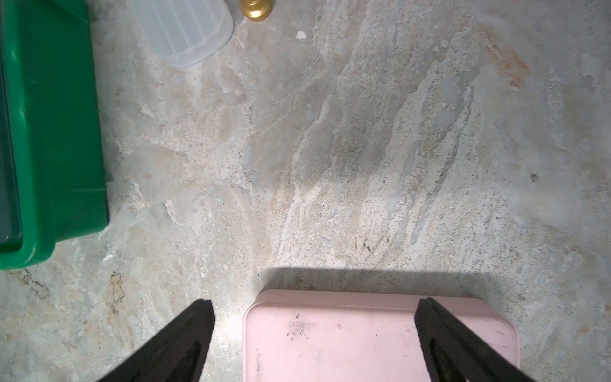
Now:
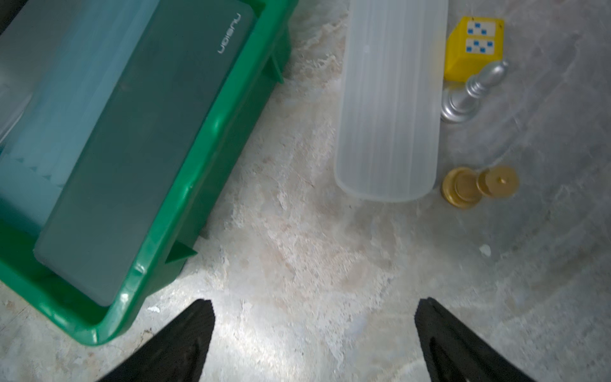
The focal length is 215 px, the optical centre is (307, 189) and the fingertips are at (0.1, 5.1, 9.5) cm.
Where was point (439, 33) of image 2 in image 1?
out of view
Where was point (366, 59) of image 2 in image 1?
out of view
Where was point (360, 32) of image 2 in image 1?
out of view
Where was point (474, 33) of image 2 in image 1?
out of view
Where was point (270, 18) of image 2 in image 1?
out of view
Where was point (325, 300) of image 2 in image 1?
[217, 156]
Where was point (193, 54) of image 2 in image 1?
out of view
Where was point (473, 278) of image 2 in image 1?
[303, 61]
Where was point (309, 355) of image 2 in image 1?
[228, 201]
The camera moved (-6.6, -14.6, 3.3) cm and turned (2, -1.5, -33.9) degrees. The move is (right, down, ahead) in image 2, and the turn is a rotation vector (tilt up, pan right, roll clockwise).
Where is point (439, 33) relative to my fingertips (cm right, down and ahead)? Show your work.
Match in image 1: out of view, so can't triangulate
Depth by eye ≈ 17.1 cm
Right of the camera ≈ 10.6 cm
Down from the camera ≈ -11.6 cm
From the fingertips = (right, down, depth) - fingertips = (10.6, -11.6, 17.1) - (0.1, 5.1, 9.5) = (10.5, -16.7, 7.6) cm
Between the fingers? no
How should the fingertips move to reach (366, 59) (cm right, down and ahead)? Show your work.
Match in image 1: out of view, so can't triangulate
Depth by eye ≈ 17.0 cm
Right of the camera ≈ 4.7 cm
Down from the camera ≈ -9.6 cm
From the fingertips = (right, down, depth) - fingertips = (4.7, -9.6, 17.0) - (0.1, 5.1, 9.5) = (4.6, -14.7, 7.5) cm
Between the fingers? no
